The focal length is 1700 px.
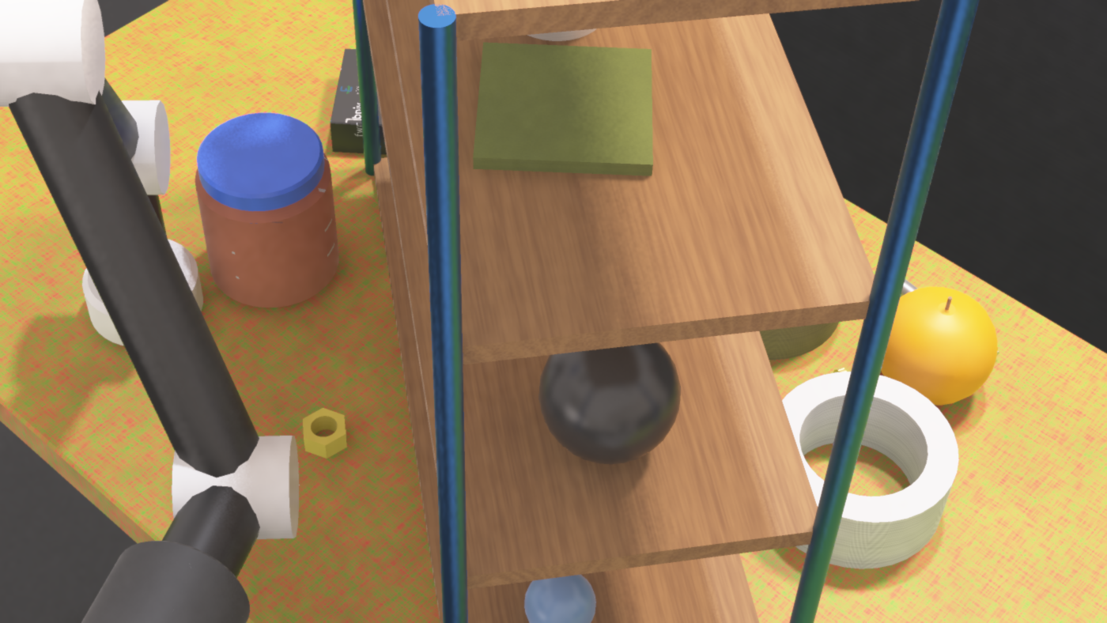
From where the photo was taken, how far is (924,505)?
980 mm

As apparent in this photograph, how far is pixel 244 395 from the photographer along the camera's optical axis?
1.081 meters

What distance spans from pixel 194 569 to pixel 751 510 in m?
0.274

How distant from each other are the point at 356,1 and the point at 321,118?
0.171 m

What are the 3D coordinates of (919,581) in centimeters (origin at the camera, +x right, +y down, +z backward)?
(21.5, 15.9, -100.2)

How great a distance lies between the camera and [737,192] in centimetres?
73.0

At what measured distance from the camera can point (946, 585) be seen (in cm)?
100.1

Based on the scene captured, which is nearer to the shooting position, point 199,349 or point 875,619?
point 199,349

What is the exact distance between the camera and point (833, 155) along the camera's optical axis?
5.678 ft

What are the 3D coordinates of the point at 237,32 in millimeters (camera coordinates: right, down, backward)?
(-245, -216, -1320)

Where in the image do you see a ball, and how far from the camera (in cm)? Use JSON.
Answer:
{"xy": [561, 600], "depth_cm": 93.0}

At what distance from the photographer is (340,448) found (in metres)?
1.052

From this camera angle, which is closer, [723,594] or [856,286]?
[856,286]

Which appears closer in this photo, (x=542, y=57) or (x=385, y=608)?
(x=542, y=57)

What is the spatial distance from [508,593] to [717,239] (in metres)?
0.340

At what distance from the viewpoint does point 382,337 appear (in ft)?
3.665

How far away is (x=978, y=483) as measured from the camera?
1051 mm

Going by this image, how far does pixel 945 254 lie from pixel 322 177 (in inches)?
32.08

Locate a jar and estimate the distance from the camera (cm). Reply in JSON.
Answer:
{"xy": [267, 209], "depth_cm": 106.2}
